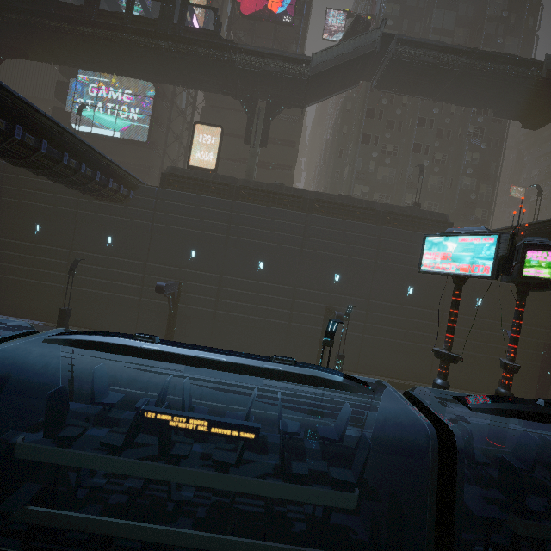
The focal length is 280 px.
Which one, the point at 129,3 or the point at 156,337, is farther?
the point at 129,3

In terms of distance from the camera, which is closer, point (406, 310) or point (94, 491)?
point (94, 491)

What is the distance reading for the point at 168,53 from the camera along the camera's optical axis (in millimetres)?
22797

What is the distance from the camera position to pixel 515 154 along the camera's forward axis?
67.0m

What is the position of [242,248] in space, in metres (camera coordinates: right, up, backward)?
(-2.63, 2.15, -21.84)

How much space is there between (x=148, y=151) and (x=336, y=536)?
121 feet

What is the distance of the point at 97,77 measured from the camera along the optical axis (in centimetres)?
3170

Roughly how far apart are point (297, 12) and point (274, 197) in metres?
24.7

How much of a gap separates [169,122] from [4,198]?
1853 cm

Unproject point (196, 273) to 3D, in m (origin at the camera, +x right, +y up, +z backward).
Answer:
(-6.23, 0.17, -21.78)

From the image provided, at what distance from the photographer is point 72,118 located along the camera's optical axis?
104ft

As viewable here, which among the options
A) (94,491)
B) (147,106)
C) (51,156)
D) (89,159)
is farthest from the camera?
(147,106)

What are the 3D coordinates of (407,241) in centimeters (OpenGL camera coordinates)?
(1062, 273, -2214)

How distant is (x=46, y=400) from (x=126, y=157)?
34.5 m

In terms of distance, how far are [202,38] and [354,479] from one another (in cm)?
2950

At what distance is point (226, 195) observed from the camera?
2222 cm

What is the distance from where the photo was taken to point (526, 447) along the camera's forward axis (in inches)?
247

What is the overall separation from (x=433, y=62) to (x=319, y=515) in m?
30.8

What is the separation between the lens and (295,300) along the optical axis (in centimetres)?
2200

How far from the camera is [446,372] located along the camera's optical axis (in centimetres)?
1009

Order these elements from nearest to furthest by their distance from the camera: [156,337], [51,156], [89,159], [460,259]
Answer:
1. [156,337]
2. [460,259]
3. [51,156]
4. [89,159]

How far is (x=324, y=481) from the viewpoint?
5086 millimetres

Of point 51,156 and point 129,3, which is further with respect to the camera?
point 129,3
